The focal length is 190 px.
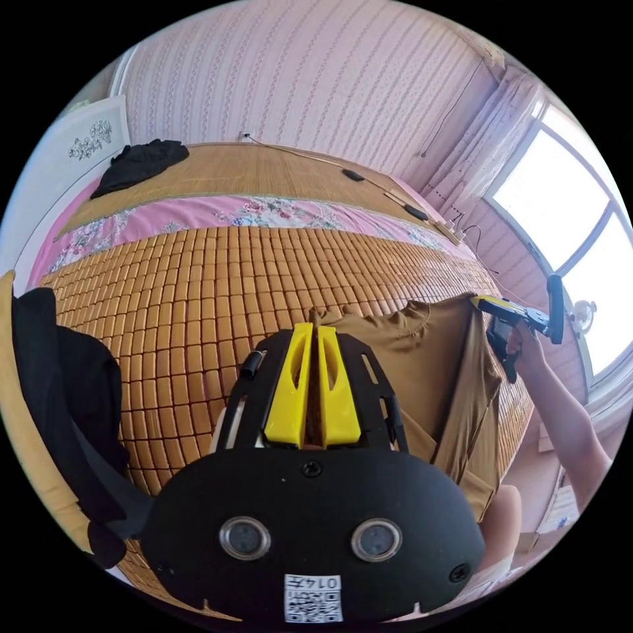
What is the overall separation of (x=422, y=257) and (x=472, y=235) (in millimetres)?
1262

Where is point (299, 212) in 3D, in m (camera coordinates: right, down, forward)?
(-0.057, -0.297, 0.452)

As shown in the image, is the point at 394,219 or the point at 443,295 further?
the point at 394,219

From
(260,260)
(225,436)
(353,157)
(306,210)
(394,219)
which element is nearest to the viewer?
(225,436)

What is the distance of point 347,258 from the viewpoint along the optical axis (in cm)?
40.9

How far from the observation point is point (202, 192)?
15.52 inches

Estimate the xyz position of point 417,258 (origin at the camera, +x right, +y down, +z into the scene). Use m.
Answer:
(0.312, -0.205, 0.531)

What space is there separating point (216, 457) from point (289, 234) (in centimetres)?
42.4

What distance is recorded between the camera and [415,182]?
1.305 metres

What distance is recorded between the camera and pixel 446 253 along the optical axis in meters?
0.673

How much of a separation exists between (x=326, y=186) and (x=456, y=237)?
77.0cm

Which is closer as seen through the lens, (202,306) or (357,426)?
(357,426)

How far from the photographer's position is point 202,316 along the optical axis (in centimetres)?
24.0

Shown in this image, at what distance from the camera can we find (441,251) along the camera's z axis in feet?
2.170

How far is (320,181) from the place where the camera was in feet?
2.069

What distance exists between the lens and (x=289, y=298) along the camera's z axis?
0.996 ft

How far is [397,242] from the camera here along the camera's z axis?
0.538 meters

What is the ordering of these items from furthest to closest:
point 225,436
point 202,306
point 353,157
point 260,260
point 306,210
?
point 353,157 > point 306,210 > point 260,260 > point 202,306 > point 225,436

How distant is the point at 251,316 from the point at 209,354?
8.3 cm

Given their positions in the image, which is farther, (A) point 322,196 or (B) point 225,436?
(A) point 322,196

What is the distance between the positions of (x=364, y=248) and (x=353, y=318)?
23.0 centimetres

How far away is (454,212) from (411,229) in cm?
114.8

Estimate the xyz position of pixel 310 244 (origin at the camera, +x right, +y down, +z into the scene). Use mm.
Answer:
(-21, -174, 396)
